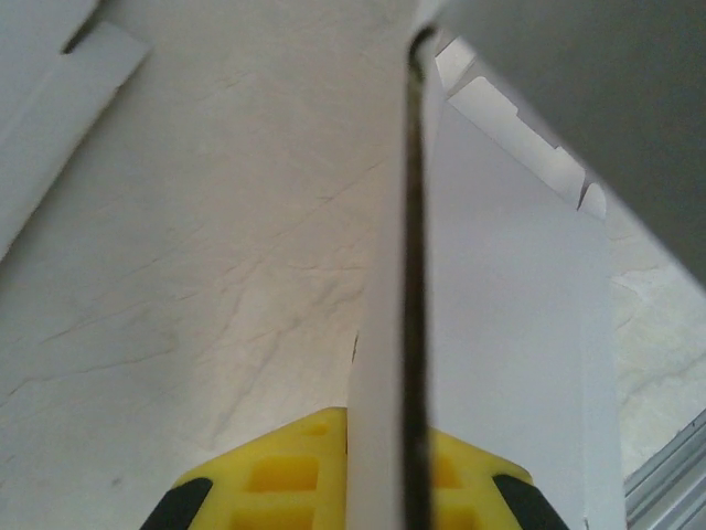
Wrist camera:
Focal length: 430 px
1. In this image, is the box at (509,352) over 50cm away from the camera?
nope
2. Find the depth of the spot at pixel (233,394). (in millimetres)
approximately 216mm
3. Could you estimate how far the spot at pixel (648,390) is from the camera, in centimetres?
approximately 30.5cm
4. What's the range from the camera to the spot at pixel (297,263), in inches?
approximately 9.2in
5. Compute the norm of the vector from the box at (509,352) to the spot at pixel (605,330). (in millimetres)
approximately 89mm
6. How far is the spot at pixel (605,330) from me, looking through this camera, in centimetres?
approximately 29.6cm
